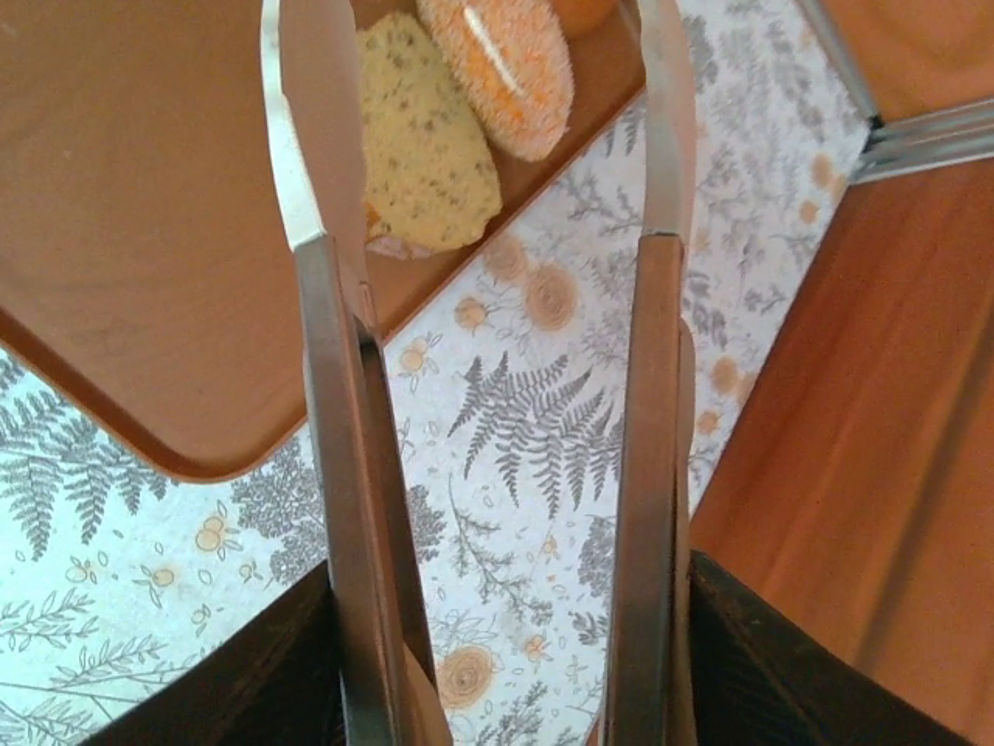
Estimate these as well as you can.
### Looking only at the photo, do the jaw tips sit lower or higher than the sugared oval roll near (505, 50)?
lower

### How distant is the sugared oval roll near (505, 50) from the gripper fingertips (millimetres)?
265

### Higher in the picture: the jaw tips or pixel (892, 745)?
the jaw tips

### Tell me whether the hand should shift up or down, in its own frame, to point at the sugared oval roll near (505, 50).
up

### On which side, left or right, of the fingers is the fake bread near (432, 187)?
left

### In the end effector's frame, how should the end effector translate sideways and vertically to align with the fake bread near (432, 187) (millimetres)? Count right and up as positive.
(-36, 22)

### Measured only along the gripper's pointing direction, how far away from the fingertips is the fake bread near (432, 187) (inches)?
9.3

